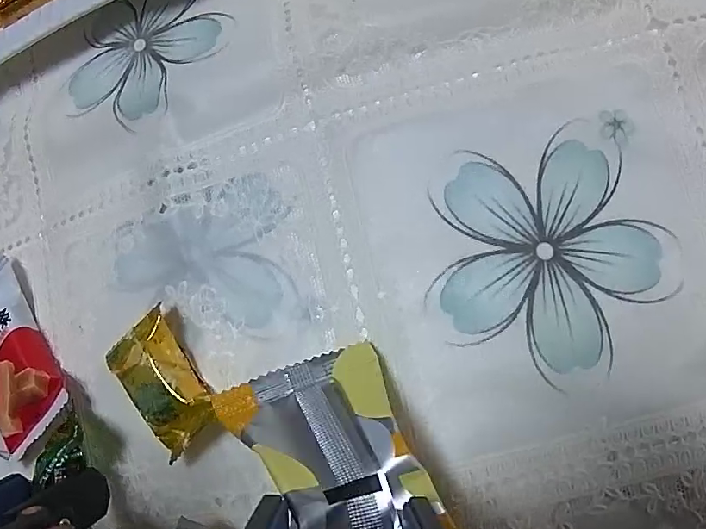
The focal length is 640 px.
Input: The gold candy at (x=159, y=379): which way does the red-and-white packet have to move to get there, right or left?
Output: Right.
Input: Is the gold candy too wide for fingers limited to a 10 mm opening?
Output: Yes.
